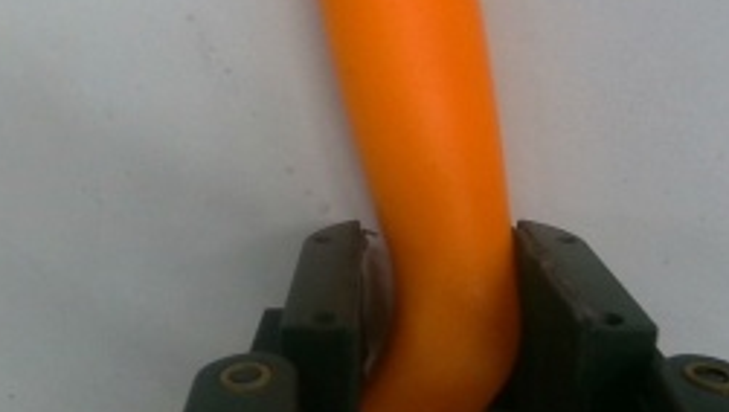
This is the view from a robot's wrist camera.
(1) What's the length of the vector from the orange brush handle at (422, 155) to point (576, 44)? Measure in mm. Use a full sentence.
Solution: Measured in 3D, the distance from the orange brush handle at (422, 155) to point (576, 44) is 46 mm.
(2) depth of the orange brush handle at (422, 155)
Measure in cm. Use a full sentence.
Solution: From where the picture was taken, the orange brush handle at (422, 155) is about 8.4 cm away.
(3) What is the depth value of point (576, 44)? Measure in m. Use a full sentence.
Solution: The depth of point (576, 44) is 0.112 m.
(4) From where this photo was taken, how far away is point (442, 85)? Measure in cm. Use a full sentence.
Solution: The distance between the lens and point (442, 85) is 8.3 cm.
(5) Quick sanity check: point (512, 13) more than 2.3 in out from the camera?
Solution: Yep
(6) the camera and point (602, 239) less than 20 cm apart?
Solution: Yep
